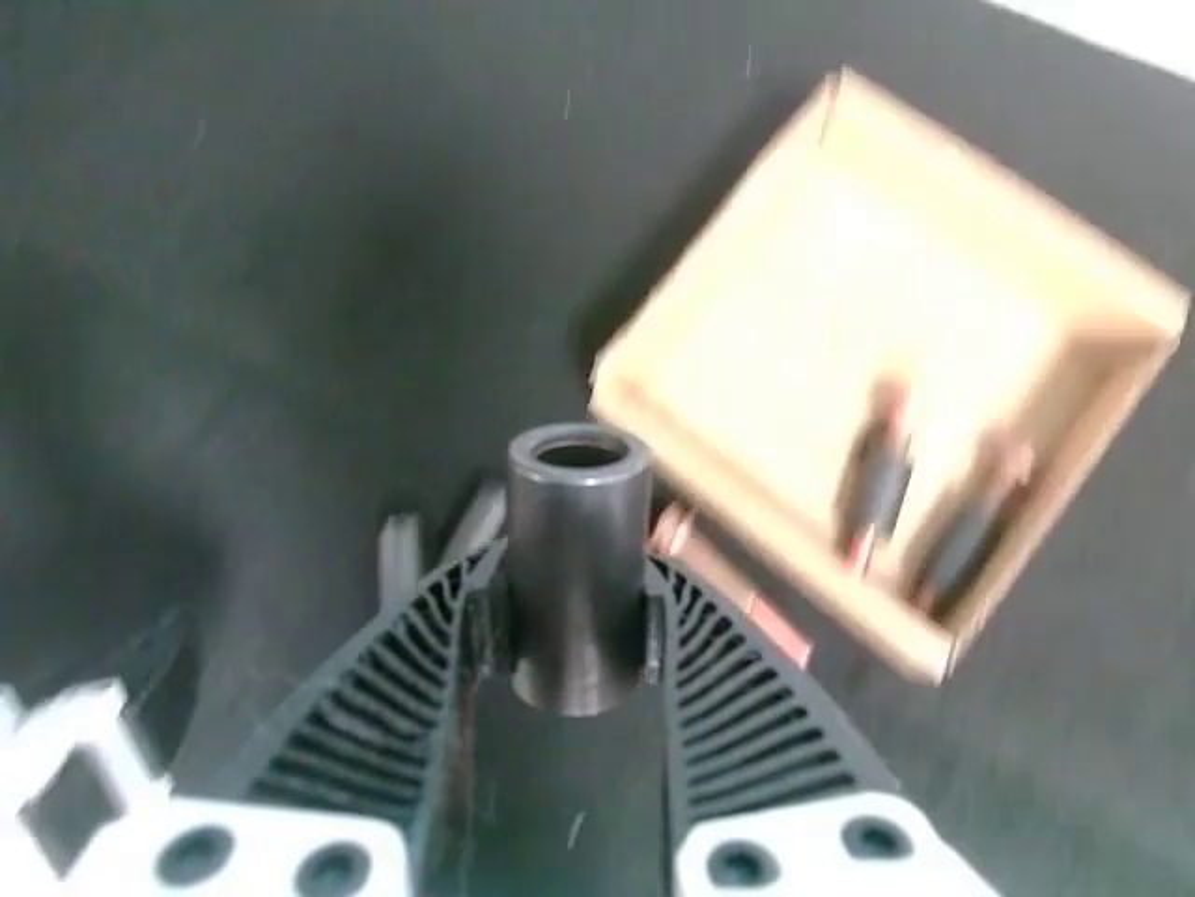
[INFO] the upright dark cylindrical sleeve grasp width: 0.8 inches.
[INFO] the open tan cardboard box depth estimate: 13.7 inches.
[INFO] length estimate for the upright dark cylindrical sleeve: 1.8 inches.
